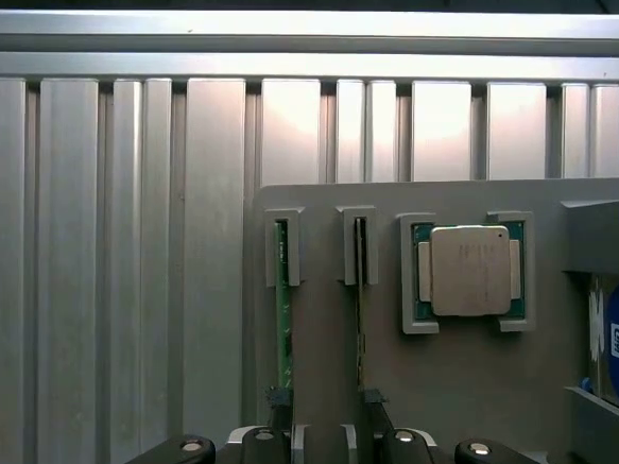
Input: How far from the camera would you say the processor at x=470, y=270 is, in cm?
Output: 19.9 cm.
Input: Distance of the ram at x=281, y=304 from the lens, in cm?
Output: 18.9 cm.
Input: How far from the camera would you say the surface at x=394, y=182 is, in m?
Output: 0.216 m.
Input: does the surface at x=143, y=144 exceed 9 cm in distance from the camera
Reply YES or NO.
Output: YES.
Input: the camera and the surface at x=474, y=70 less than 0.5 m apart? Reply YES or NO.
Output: YES.
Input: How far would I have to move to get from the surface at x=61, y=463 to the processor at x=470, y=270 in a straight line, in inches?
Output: 9.3 in.
